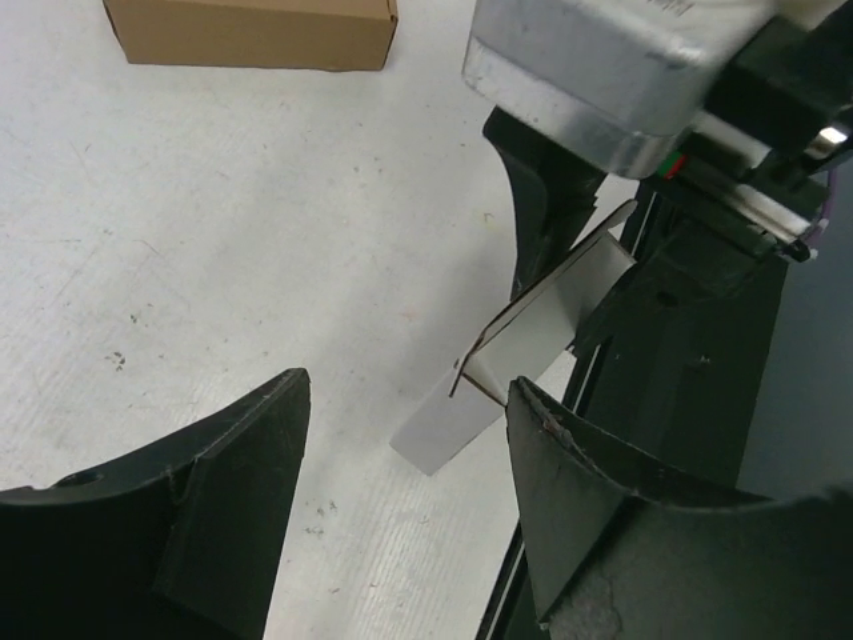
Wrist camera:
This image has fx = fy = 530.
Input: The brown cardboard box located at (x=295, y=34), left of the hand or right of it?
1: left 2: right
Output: 1
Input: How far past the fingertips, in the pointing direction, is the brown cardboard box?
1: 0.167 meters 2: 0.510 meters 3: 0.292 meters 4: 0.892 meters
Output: 3
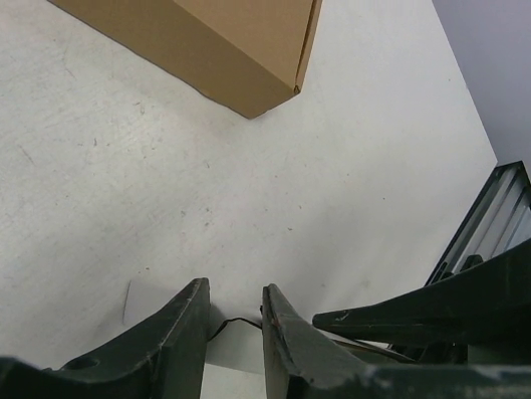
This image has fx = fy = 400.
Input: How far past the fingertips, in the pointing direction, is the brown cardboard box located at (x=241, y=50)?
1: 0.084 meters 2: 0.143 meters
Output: 2
